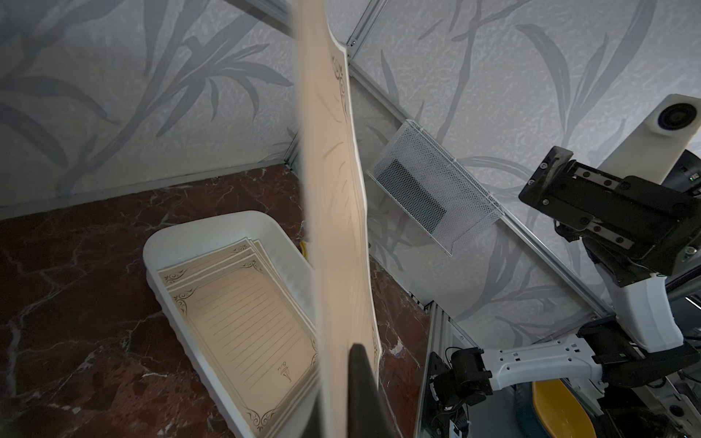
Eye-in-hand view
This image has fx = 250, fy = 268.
1. Depth reading at the spot at pixel (608, 105)? Use millimetres. Answer in a sentence.
The spot at pixel (608, 105) has a depth from the camera of 585 millimeters.
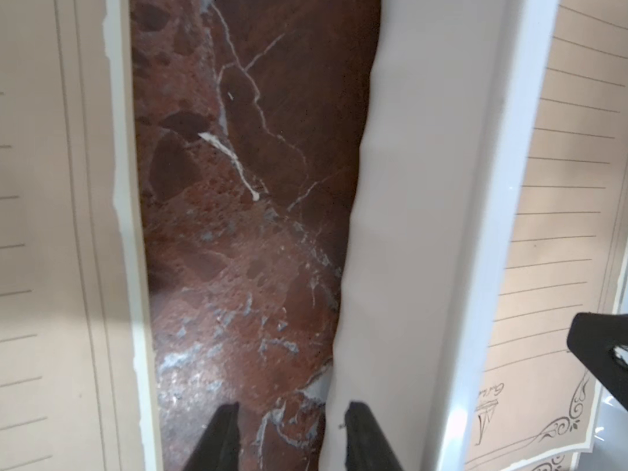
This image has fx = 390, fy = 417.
2. Depth reading at the spot at pixel (616, 382)? Use millimetres. Answer in a sentence.
The spot at pixel (616, 382) has a depth from the camera of 157 millimeters.
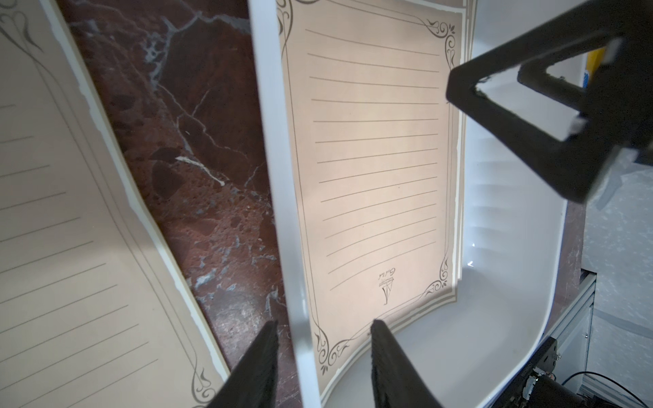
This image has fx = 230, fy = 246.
3. Depth reading at the spot at pixel (114, 256)? Use millimetres. Answer in a sentence.
The spot at pixel (114, 256) has a depth from the camera of 116 millimeters.
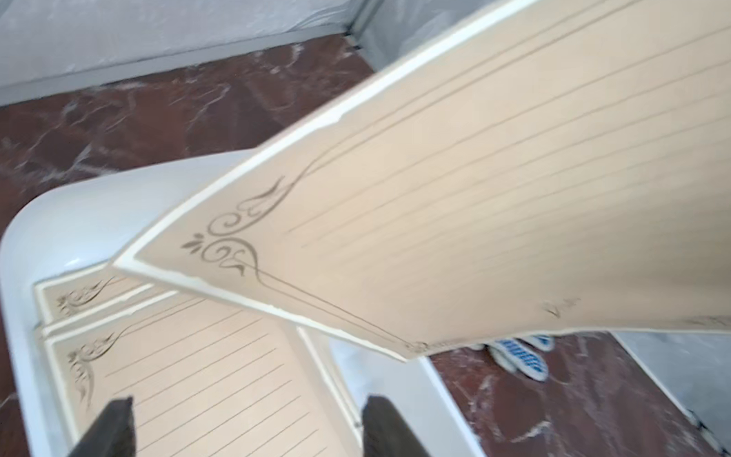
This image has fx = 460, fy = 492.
4. Depth reading at the spot at pixel (343, 18)? Use millimetres. Answer in a sentence.
The spot at pixel (343, 18) has a depth from the camera of 742 millimeters.
